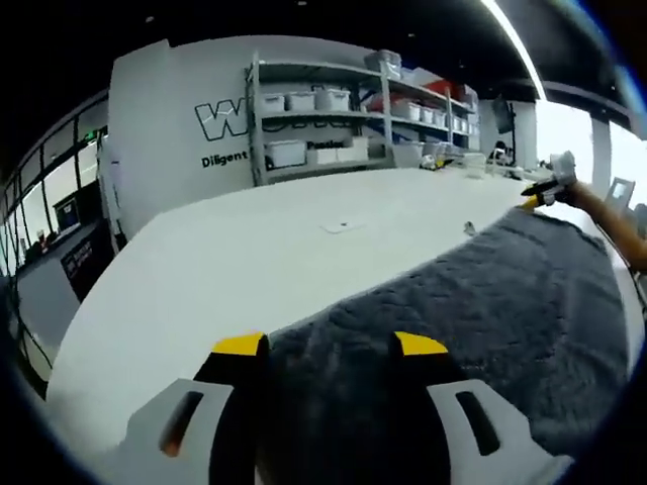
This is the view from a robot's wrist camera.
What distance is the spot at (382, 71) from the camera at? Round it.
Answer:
About 190 centimetres
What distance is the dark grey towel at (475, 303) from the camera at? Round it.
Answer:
About 15 centimetres
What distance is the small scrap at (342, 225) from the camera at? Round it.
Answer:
About 35 centimetres
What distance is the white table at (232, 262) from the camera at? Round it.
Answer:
About 27 centimetres
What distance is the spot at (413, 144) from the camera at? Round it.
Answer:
About 250 centimetres
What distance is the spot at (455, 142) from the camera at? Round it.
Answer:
About 384 centimetres
